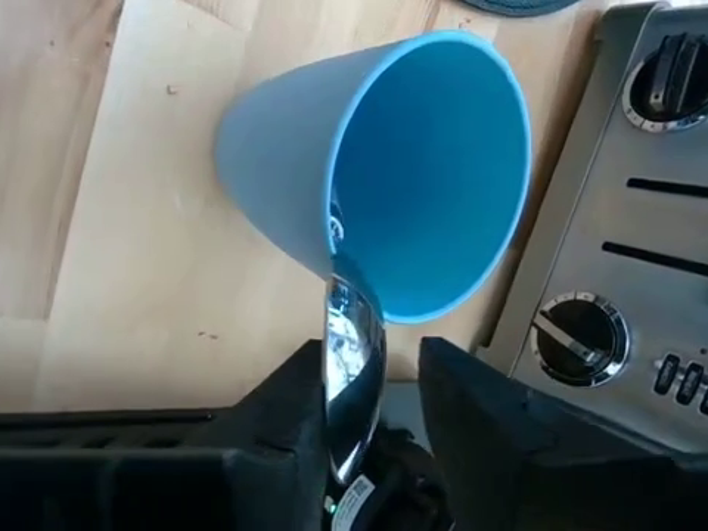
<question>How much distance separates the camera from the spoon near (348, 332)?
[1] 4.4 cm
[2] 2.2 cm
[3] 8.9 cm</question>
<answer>3</answer>
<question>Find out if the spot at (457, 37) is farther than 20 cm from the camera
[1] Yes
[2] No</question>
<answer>2</answer>
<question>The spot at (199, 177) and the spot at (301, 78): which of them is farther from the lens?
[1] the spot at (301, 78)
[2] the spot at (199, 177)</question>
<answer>2</answer>
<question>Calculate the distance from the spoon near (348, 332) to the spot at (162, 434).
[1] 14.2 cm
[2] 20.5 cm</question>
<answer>1</answer>
